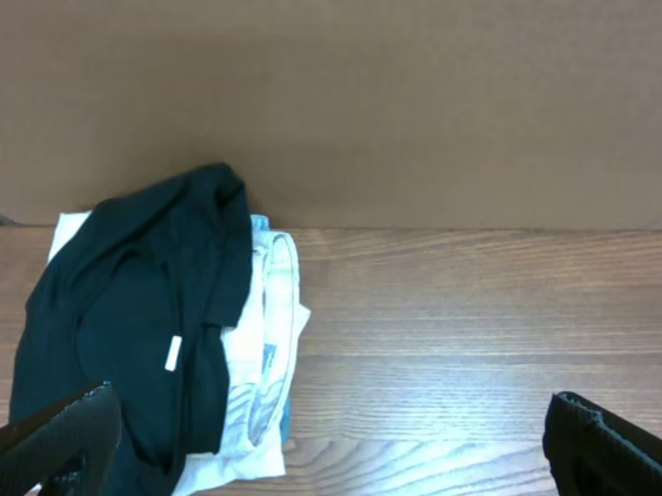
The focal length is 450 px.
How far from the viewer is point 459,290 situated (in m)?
0.543

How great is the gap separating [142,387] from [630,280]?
55.8 centimetres

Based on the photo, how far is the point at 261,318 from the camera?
0.428 meters

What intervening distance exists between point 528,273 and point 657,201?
0.160m

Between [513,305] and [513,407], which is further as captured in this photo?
[513,305]

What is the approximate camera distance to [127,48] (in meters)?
0.309

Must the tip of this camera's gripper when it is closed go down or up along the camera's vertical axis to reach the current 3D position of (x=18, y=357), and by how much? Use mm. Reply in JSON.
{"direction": "down", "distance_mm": 62}

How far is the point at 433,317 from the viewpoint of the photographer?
0.528m

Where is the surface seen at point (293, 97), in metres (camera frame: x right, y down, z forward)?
(-0.030, -0.118, 0.352)

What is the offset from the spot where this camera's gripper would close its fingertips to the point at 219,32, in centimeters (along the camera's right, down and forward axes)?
(-7.3, -17.6, 20.0)

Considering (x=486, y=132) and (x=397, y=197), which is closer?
(x=486, y=132)

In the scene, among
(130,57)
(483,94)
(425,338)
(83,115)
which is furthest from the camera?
(425,338)

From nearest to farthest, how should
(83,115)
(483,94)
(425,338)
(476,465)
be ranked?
1. (483,94)
2. (83,115)
3. (476,465)
4. (425,338)

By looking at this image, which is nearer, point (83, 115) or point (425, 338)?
point (83, 115)

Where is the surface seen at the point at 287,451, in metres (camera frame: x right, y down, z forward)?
(-0.045, 0.211, 0.464)

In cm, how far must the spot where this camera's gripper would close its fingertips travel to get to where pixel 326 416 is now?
41.1

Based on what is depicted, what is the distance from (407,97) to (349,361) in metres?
0.294

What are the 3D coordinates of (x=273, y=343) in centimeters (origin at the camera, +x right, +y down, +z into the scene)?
(-5.4, 9.1, 42.6)

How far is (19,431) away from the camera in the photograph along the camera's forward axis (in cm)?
6.9

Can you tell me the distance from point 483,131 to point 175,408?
34.3cm

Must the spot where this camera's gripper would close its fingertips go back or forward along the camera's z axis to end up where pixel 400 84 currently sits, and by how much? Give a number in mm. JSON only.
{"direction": "forward", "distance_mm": 242}

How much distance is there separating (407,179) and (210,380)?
27.1cm

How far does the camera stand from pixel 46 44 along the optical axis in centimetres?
30.7

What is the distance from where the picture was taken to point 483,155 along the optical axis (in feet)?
1.387

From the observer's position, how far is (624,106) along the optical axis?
0.357 meters

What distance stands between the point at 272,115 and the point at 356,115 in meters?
0.070

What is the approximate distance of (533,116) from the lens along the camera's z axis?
36.9 cm
